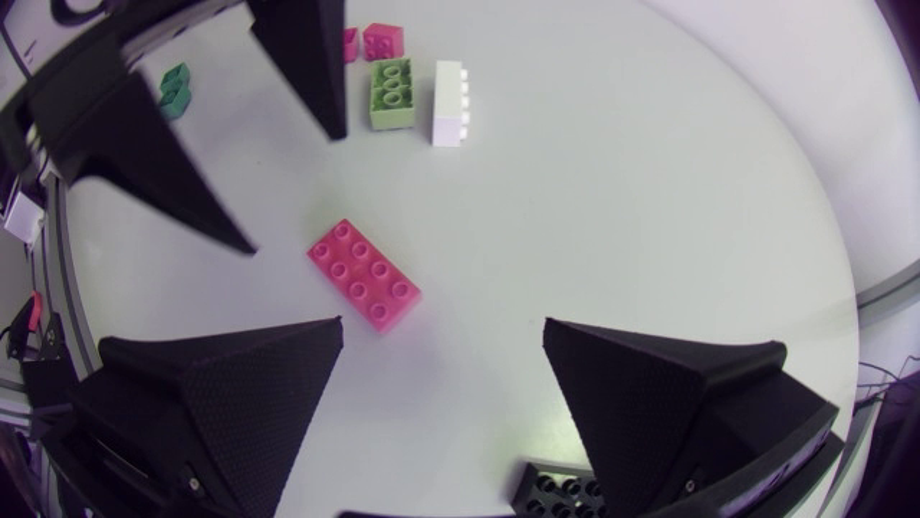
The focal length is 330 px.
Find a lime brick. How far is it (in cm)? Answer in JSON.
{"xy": [390, 89], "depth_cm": 21.9}
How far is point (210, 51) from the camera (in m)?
0.28
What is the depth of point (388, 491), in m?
0.14
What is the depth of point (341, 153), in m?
0.22
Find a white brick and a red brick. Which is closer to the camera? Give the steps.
White brick: at (449, 104), depth ~ 20.3 cm
Red brick: at (362, 274), depth ~ 16.9 cm
Comparison: 16.9 < 20.3
Answer: red brick
